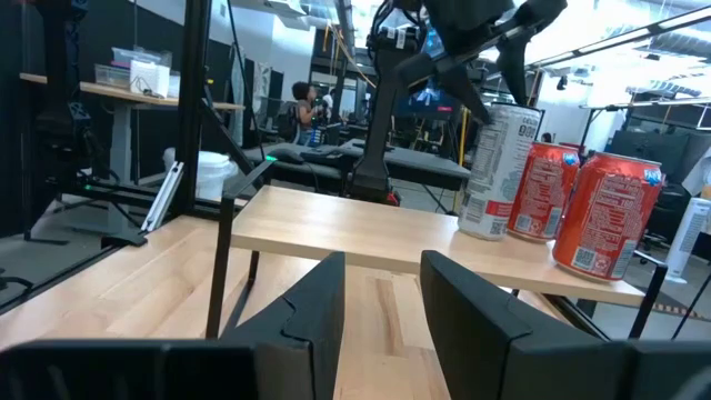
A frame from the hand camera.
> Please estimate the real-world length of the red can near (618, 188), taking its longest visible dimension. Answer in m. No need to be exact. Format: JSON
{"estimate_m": 0.11}
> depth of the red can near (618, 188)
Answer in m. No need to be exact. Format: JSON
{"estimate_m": 0.32}
